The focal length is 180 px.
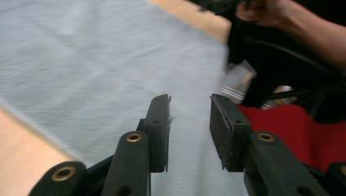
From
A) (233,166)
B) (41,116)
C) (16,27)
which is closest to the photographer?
(233,166)

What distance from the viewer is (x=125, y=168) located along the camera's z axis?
0.180ft

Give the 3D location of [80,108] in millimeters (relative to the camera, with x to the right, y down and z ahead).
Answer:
(-93, 10, 177)

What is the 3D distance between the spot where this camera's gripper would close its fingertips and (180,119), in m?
0.10

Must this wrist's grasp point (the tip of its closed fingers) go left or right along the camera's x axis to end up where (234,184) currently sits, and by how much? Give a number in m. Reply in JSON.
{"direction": "right", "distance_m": 0.052}

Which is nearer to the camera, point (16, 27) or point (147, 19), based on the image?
point (16, 27)

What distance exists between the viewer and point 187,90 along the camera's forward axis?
0.25 meters

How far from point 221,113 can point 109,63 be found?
189 millimetres

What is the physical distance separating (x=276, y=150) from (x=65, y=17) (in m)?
0.32

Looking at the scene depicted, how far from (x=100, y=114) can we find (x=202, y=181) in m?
0.12

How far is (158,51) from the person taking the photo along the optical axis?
11.28 inches

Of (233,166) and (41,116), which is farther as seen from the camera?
(41,116)

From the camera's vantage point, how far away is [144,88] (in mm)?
223

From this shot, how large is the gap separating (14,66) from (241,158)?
0.23 meters

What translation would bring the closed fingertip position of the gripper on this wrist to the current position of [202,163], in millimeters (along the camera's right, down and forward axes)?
(21, 59, 66)

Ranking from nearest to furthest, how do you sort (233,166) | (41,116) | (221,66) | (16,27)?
(233,166) → (41,116) → (16,27) → (221,66)

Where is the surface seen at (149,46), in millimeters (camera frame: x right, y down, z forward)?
(-38, -83, 287)

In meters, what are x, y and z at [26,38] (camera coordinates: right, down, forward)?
(-0.178, -0.072, 0.213)

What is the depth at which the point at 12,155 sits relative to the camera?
13.4cm

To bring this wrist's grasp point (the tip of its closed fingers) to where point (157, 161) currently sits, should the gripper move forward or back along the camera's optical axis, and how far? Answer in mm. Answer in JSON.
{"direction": "back", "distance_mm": 38}

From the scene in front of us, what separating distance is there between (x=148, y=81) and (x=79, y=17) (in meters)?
0.16

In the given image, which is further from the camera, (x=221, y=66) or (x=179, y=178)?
(x=221, y=66)

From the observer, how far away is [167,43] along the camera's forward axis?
0.31m

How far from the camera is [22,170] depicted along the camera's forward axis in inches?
5.12

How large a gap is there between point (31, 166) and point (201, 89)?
204mm

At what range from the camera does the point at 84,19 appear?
27.6 centimetres

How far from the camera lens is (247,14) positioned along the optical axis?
1.026ft
